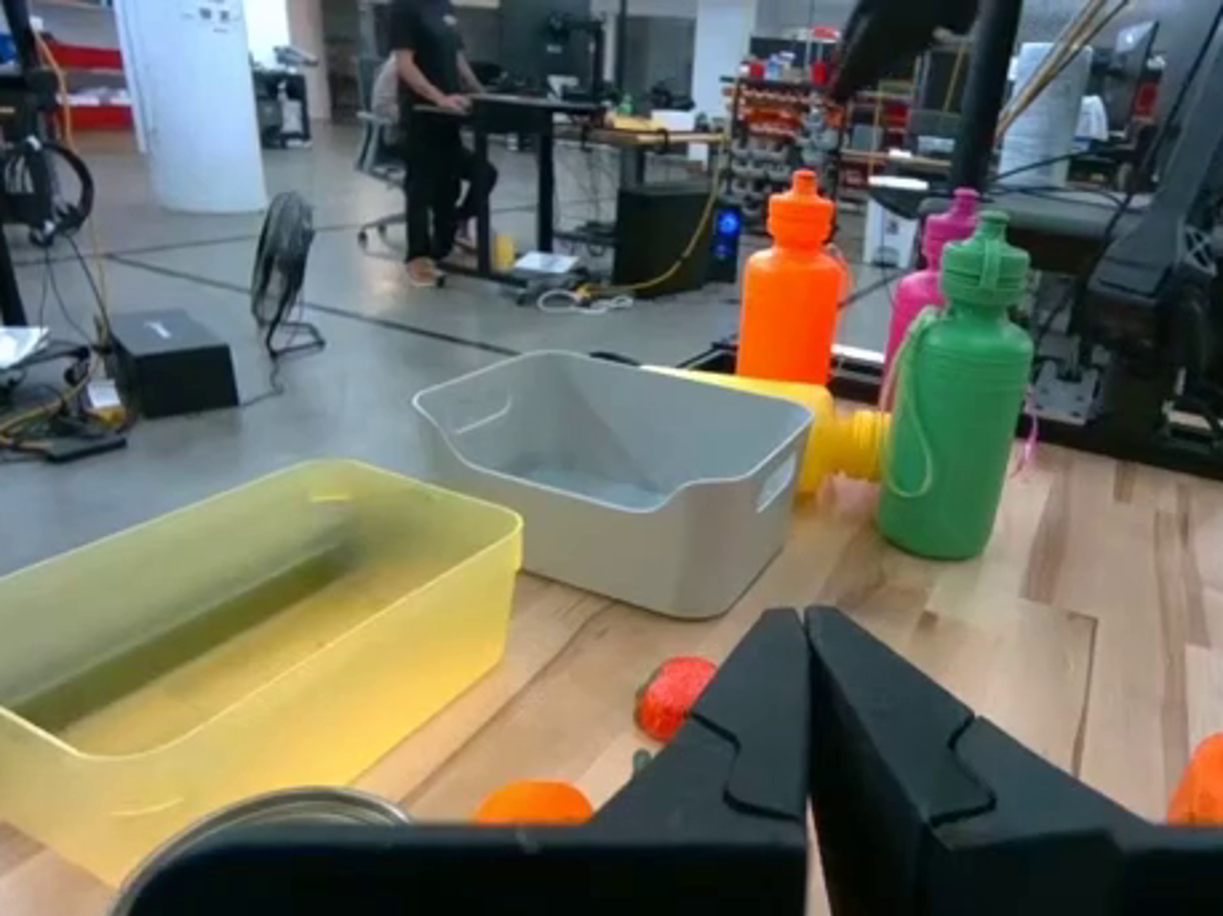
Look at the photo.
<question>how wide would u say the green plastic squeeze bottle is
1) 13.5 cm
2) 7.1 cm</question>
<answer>2</answer>
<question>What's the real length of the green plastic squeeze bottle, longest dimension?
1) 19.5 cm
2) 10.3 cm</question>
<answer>1</answer>
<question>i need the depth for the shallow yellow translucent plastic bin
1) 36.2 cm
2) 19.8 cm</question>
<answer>1</answer>
